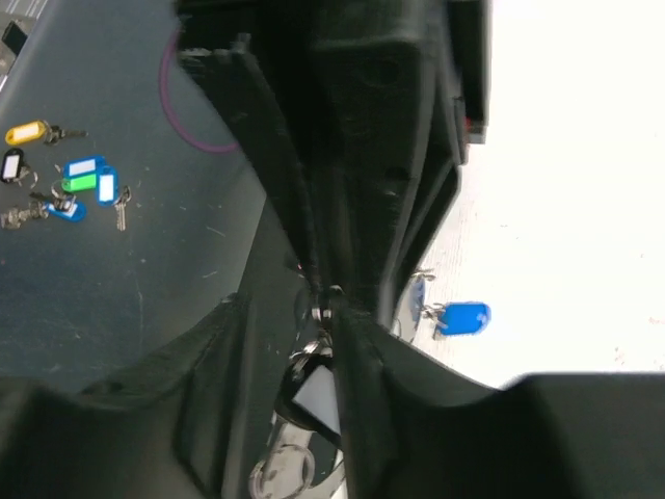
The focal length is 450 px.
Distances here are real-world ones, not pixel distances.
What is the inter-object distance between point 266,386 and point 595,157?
40.5cm

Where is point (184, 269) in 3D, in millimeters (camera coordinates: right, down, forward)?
(-153, 21, 455)

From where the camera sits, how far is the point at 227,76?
0.10 m

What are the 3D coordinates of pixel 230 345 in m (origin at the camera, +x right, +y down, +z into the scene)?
(-0.025, 0.024, 0.110)

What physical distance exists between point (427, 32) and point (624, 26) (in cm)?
57.6

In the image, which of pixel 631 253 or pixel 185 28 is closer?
pixel 185 28

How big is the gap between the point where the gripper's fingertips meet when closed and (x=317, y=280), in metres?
0.01

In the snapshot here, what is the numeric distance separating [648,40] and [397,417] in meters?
0.62

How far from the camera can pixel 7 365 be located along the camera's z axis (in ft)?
1.42

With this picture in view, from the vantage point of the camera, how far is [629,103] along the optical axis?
0.50m

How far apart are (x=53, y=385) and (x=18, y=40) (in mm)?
437

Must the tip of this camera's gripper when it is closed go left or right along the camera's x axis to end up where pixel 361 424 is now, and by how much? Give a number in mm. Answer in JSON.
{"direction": "right", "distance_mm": 20}

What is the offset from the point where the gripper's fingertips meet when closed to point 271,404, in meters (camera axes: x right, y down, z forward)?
(-0.043, 0.125, 0.265)

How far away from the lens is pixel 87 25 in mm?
553

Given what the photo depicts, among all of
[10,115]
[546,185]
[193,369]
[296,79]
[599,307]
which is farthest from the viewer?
[10,115]

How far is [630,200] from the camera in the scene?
466 millimetres

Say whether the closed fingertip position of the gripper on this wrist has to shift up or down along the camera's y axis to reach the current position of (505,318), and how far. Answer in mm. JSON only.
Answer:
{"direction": "down", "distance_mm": 47}

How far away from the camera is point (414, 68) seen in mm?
89

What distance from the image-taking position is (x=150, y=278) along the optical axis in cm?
45.4

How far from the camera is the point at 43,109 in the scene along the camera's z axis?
51.9 centimetres

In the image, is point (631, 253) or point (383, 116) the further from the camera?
point (631, 253)

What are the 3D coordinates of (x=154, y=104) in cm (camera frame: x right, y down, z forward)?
(-21.0, -17.0, 51.5)

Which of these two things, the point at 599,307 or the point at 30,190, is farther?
the point at 30,190

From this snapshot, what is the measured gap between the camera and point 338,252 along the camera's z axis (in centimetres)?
14.3

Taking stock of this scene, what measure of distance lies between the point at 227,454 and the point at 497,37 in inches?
21.87

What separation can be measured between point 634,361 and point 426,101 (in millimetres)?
429

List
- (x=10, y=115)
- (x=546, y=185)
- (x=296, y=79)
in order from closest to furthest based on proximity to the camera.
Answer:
(x=296, y=79), (x=546, y=185), (x=10, y=115)
